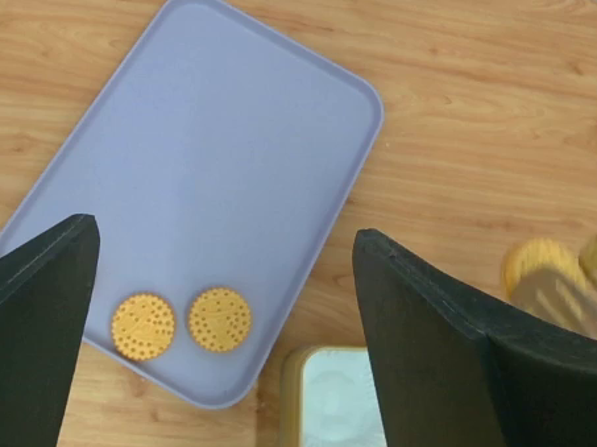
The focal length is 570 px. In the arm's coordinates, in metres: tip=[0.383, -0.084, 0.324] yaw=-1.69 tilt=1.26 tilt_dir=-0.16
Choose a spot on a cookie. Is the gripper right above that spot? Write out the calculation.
Cookie: at (144, 323)
Going straight down, the gripper lands at: (174, 336)
Gap right in the picture ≈ -0.023 m
Gap up in the picture ≈ 0.008 m
Picture right, in the arm's axes = (cos(yaw), sin(yaw)) = (cos(-1.69), sin(-1.69)) = (-0.119, -0.993)
Picture up, in the arm's axes = (-sin(yaw), cos(yaw)) = (0.993, -0.119)
Move = gap right × picture right + gap up × picture up = -0.023 × (-0.119, -0.993) + 0.008 × (0.993, -0.119) = (0.011, 0.022) m
New position = tip + move = (0.383, -0.084) + (0.011, 0.022) = (0.394, -0.062) m
Length of the move = √(0.011² + 0.022²) = 0.025 m
Lined up (within 0.02 m)? 0.025 ≥ 0.02, so no
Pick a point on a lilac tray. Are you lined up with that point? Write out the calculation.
Lilac tray: at (210, 157)
Going straight down, the gripper lands at: (174, 336)
Gap right in the picture ≈ 0.021 m
Gap up in the picture ≈ 0.146 m
Picture right, in the arm's axes = (cos(yaw), sin(yaw)) = (cos(-1.69), sin(-1.69)) = (-0.119, -0.993)
Picture up, in the arm's axes = (-sin(yaw), cos(yaw)) = (0.993, -0.119)
Move = gap right × picture right + gap up × picture up = 0.021 × (-0.119, -0.993) + 0.146 × (0.993, -0.119) = (0.142, -0.038) m
New position = tip + move = (0.383, -0.084) + (0.142, -0.038) = (0.525, -0.122) m
Length of the move = √(0.142² + (-0.038)²) = 0.147 m
Lined up (within 0.02 m)? 0.147 ≥ 0.02, so no
